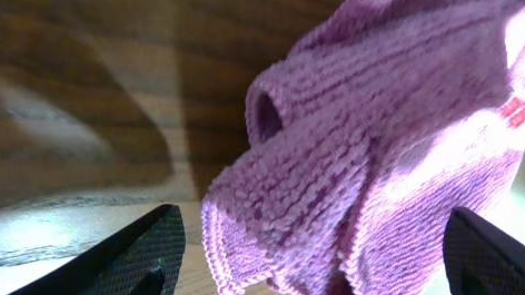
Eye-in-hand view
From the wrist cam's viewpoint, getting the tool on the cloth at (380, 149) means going up.
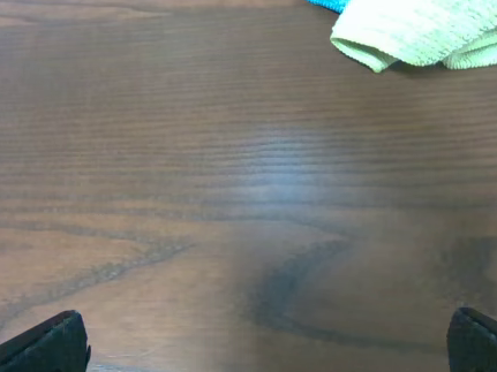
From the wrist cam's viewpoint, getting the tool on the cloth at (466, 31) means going up.
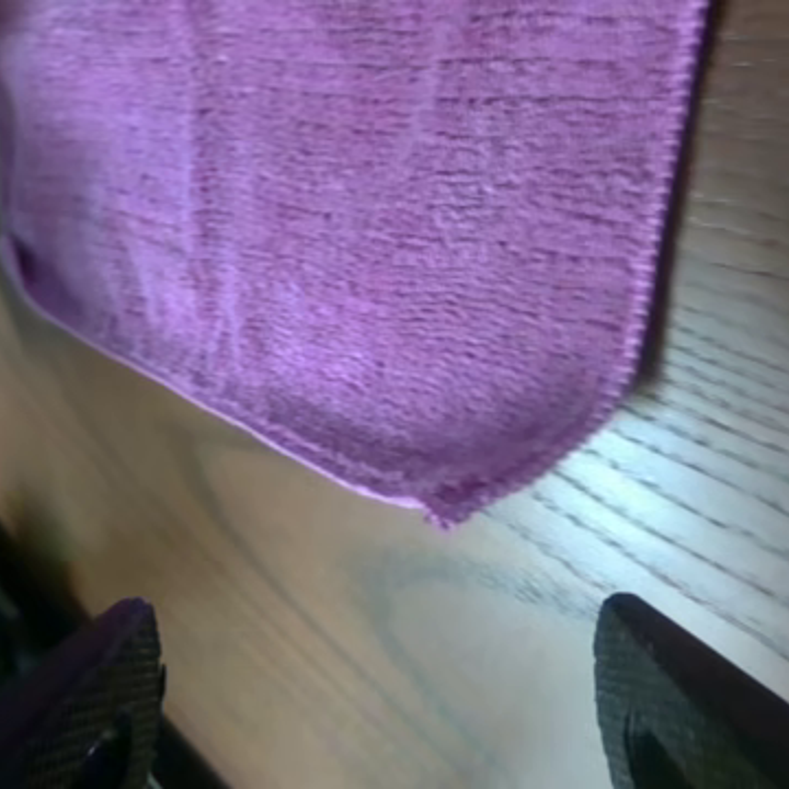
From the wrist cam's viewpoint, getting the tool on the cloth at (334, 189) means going up.
